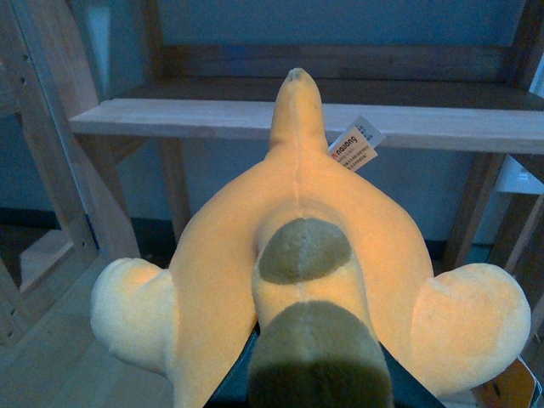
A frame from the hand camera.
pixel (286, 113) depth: 173 mm.
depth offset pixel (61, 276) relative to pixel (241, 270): 760 mm.
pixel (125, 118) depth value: 417 mm.
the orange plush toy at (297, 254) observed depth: 73 mm.
